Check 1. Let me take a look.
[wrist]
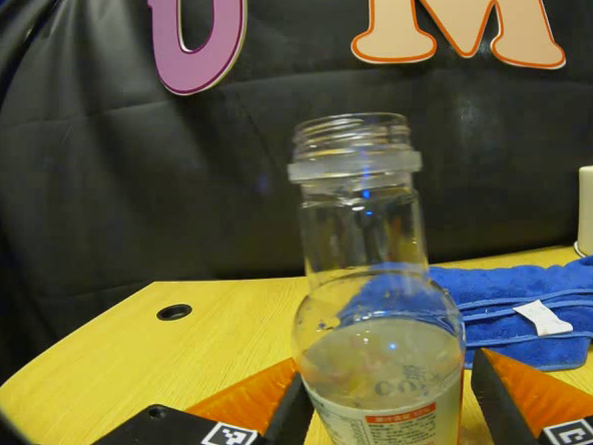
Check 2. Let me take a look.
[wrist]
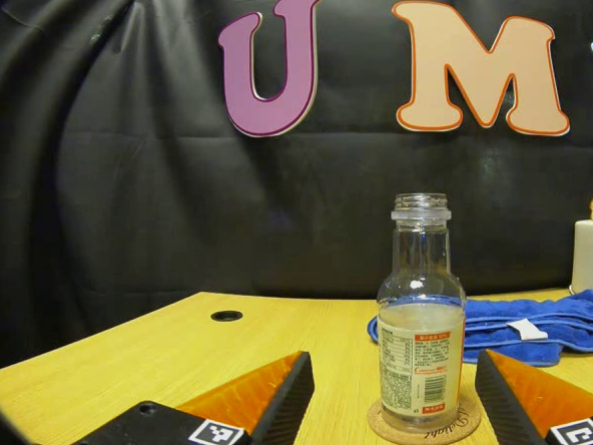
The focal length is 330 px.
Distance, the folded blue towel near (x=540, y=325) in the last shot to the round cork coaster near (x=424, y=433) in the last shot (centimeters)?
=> roughly 22.4 cm
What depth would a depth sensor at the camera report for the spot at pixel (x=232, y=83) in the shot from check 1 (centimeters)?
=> roughly 44.2 cm
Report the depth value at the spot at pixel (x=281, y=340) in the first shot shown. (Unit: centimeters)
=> roughly 32.5 cm
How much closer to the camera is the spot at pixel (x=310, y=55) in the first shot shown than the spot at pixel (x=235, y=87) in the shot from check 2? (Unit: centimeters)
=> 19.3 cm
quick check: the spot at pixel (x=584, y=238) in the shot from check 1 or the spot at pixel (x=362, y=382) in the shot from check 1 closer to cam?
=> the spot at pixel (x=362, y=382) in the shot from check 1
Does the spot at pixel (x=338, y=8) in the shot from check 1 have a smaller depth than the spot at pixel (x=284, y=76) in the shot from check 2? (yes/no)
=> yes
